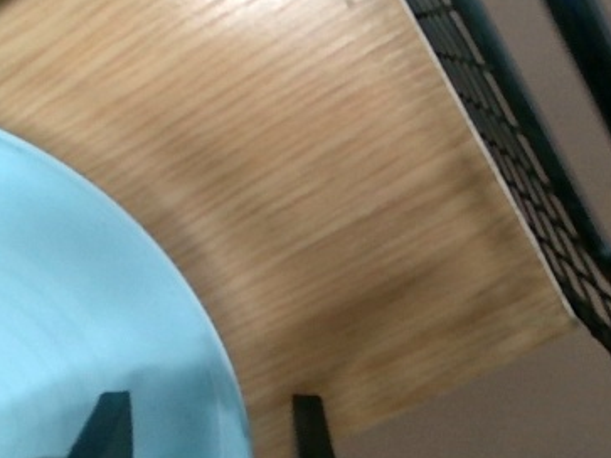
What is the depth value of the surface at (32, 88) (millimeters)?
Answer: The camera is 157 mm from the surface at (32, 88).
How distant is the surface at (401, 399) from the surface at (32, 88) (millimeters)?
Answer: I get 125 mm.
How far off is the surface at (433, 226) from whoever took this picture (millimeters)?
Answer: Approximately 163 mm.
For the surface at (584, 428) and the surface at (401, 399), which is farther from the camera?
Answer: The surface at (584, 428) is more distant.
